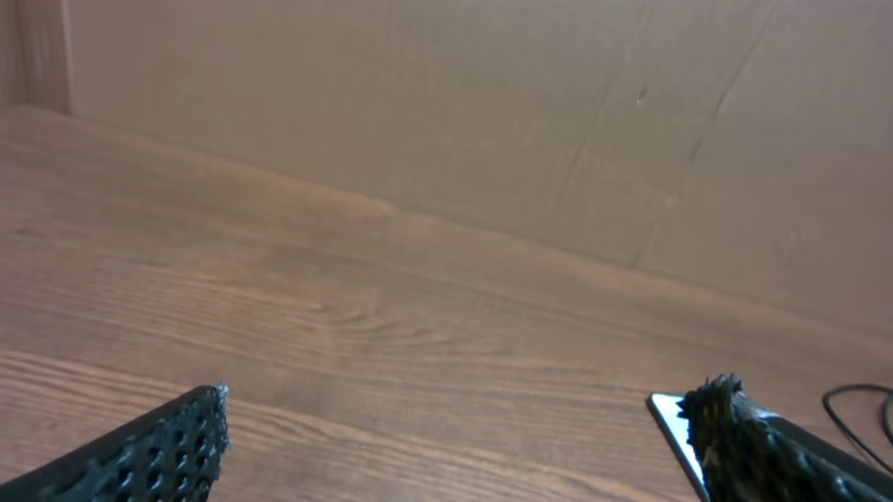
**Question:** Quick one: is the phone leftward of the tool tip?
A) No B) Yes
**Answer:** A

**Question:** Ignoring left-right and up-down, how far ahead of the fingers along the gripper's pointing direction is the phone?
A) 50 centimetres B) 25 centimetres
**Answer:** B

